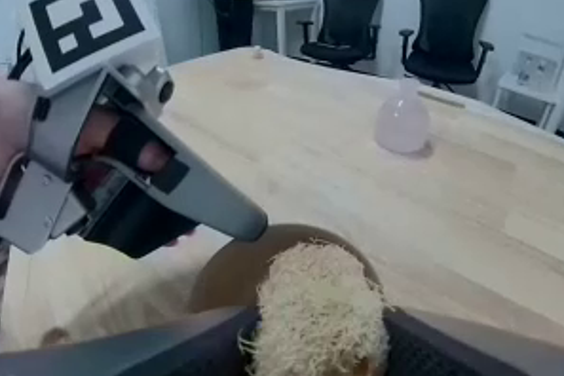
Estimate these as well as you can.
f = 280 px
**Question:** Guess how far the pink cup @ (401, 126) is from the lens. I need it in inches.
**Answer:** Approximately 14.8 in.

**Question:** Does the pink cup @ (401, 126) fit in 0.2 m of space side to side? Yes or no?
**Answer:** Yes

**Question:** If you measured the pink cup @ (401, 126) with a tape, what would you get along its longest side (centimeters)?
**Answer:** Maybe 9.7 cm.

